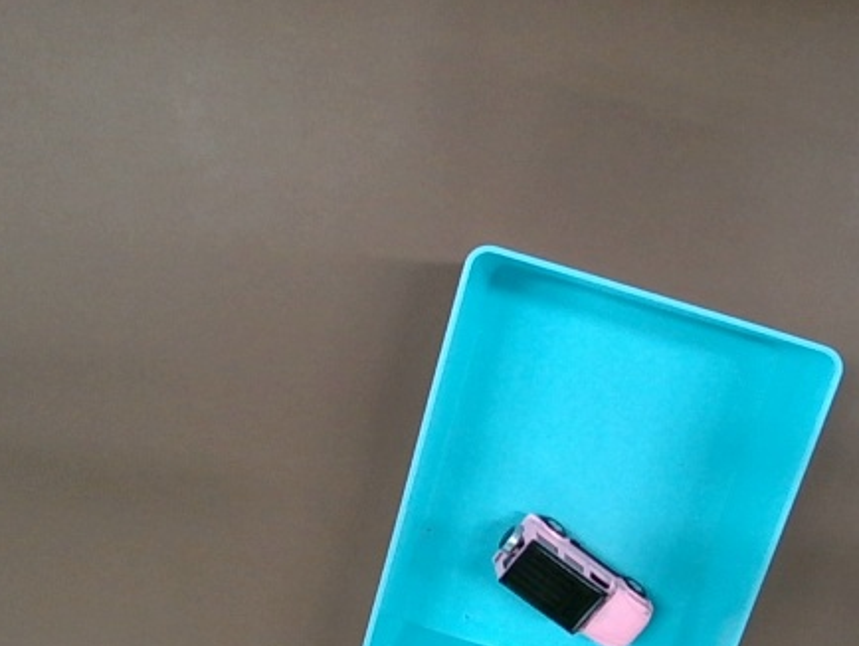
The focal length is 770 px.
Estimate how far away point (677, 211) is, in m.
0.55
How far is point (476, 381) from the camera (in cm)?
57.2
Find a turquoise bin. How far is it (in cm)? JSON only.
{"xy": [636, 415], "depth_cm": 57.0}
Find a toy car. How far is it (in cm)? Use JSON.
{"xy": [543, 563], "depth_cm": 54.6}
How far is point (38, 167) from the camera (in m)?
0.56
